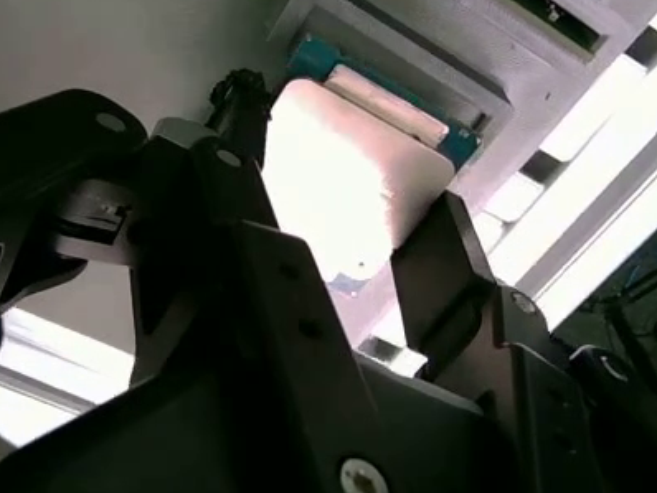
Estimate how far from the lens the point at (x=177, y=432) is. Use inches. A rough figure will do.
Roughly 3 inches from the viewpoint.
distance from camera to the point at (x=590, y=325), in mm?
1218 millimeters from the camera.
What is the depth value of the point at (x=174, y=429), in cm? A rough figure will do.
The point at (x=174, y=429) sits about 7 centimeters away.
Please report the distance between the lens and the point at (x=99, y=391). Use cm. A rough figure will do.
That's 23 centimeters.
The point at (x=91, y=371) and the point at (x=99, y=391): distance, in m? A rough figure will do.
About 0.01 meters.
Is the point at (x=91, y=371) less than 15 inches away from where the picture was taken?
Yes.
